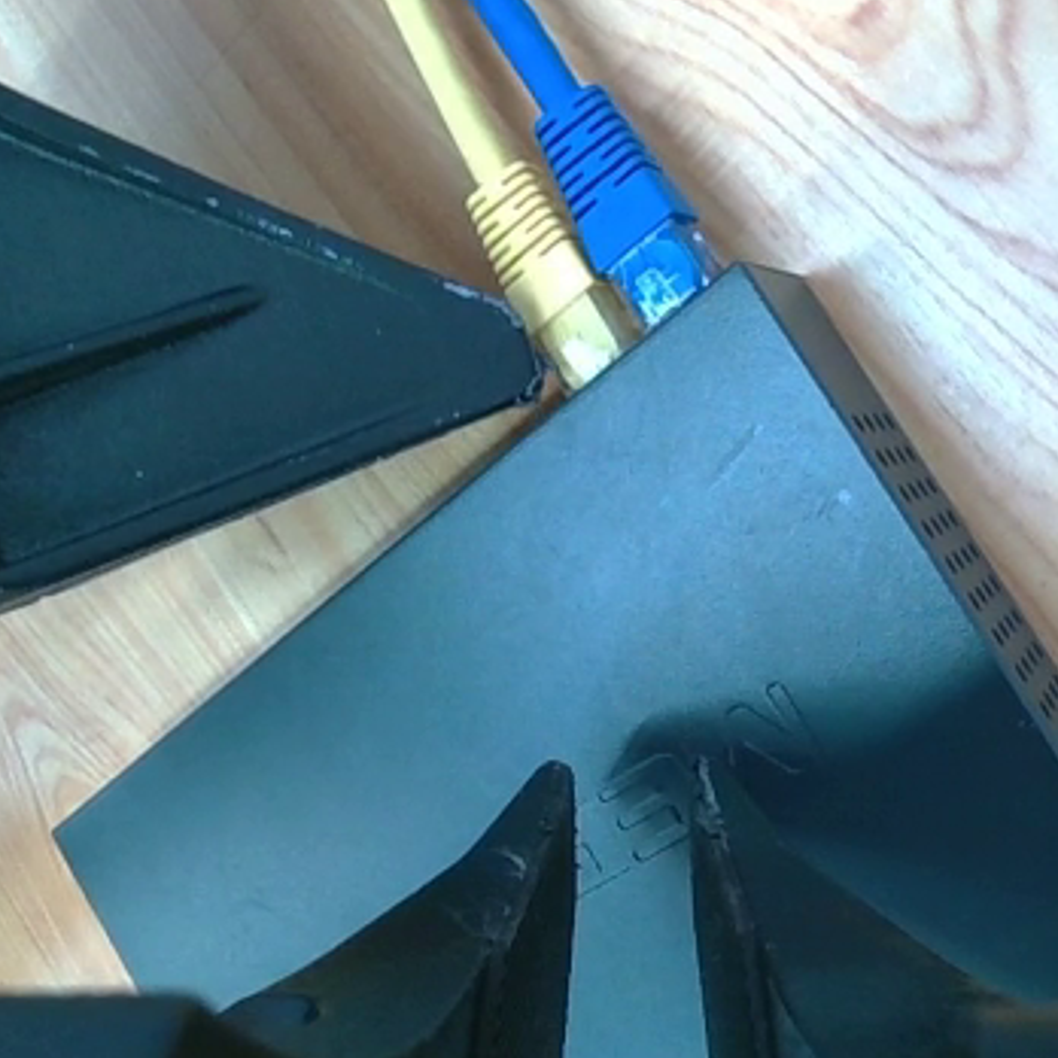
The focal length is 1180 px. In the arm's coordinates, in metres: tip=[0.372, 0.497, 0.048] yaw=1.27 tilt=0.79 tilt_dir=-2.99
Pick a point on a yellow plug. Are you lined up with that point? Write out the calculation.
Yellow plug: at (573, 311)
Going straight down, the gripper lands at: (649, 778)
Gap right in the picture ≈ -0.013 m
Gap up in the picture ≈ 0.060 m
Picture right, in the arm's axes = (cos(yaw), sin(yaw)) = (cos(1.27), sin(1.27)) = (0.296, 0.955)
Picture up, in the arm's axes = (-sin(yaw), cos(yaw)) = (-0.955, 0.296)
Move = gap right * picture right + gap up * picture up = -0.013 * (0.296, 0.955) + 0.060 * (-0.955, 0.296) = (-0.061, 0.005) m
Target = tip + move = (0.372, 0.497) + (-0.061, 0.005) = (0.311, 0.502) m
Distance to move = sqrt((-0.061)^2 + 0.005^2) = 0.061 m
Lined up (within 0.02 m)? 0.061 >= 0.02, so no
